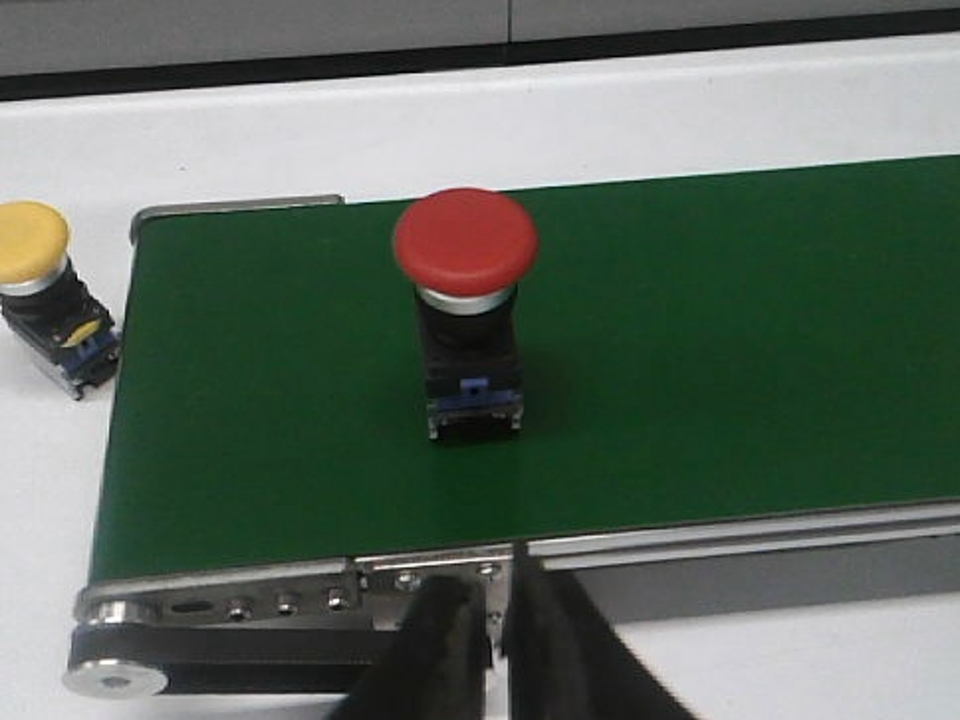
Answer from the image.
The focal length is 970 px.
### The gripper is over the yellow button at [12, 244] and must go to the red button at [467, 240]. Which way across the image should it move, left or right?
Right.

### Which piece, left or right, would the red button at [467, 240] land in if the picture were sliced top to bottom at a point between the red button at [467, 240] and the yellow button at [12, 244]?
Right.

